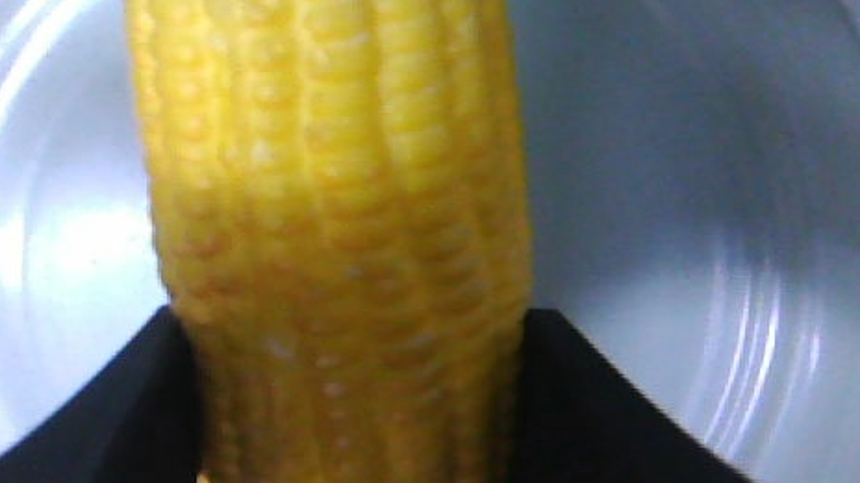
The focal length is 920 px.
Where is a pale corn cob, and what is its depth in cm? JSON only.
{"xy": [319, 37], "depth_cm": 8.8}
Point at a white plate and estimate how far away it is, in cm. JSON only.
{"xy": [731, 189], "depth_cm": 16.3}
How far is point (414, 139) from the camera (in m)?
0.09
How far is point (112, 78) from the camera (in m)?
0.16
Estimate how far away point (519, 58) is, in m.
0.16
